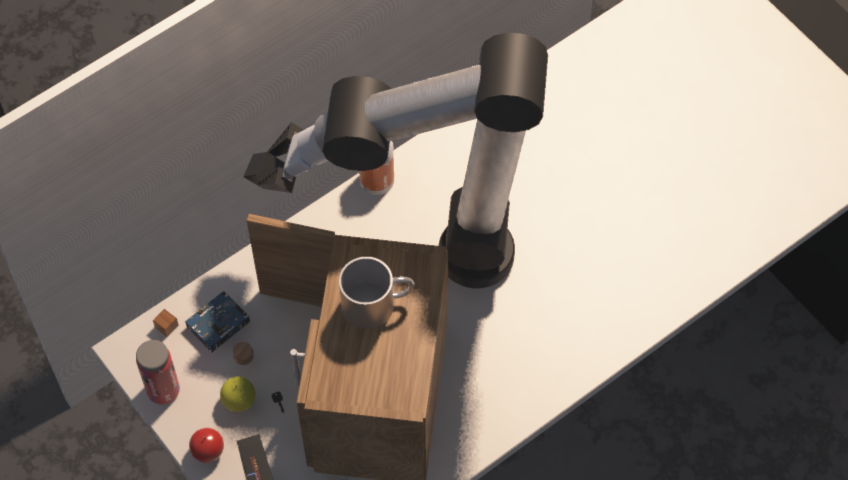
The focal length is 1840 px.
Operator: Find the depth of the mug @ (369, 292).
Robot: Approximately 3.09 m.
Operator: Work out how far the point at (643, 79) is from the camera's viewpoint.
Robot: Approximately 3.64 m.
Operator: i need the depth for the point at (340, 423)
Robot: Approximately 3.03 m.
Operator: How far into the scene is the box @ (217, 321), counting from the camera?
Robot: Approximately 3.36 m.
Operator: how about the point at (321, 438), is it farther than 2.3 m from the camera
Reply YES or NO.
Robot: YES.
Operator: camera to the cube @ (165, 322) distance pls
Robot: Approximately 3.35 m.
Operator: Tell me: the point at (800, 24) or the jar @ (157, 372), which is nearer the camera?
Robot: The jar @ (157, 372).
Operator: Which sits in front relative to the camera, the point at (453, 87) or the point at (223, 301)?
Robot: The point at (453, 87).
